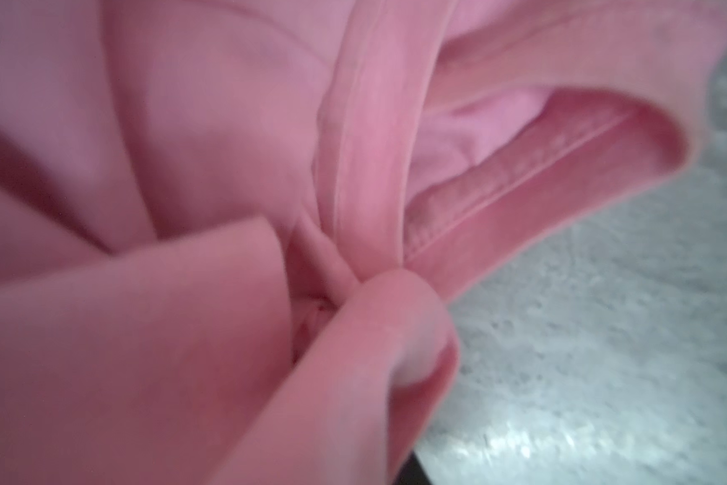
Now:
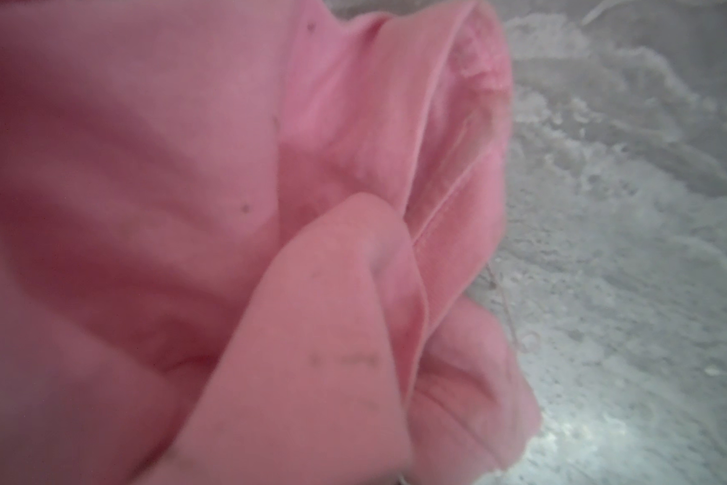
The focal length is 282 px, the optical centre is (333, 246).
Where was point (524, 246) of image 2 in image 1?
[651, 261]
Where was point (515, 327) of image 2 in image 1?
[643, 359]
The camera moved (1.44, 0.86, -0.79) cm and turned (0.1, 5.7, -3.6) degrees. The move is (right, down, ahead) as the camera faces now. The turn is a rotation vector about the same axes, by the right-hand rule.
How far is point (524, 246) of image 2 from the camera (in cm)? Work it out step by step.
Match in image 1: (651, 261)
Lens distortion: small
With the camera's turn undone = (651, 261) rotated by (-0.1, -5.7, 3.6) degrees = (592, 277)
Disparity in x = 592 - 524 = 68 px
Pixels from centre = 592 - 333 = 259 px
Depth = (focal length * move right - pixels from centre * move ahead) / disparity = (282 * 1.44 - 259 * (-0.79)) / 68 = (406.08 - (-204.61)) / 68 = 610.69 / 68 = 9.0 cm
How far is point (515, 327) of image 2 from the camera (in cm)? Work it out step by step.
Match in image 1: (643, 359)
Lens distortion: small, but non-square pixels can throw off triangulation
Estimated depth ~ 9.0 cm
